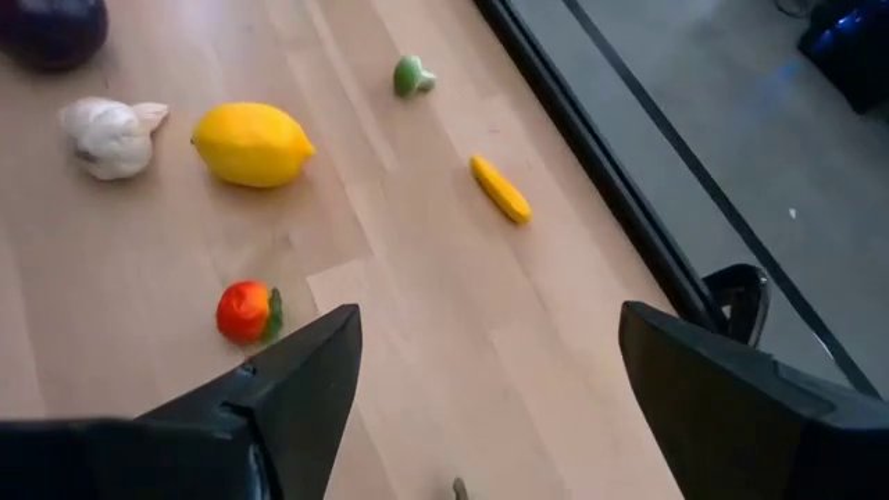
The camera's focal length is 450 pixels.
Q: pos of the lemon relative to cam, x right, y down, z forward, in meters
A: (-0.114, -0.064, 0.267)
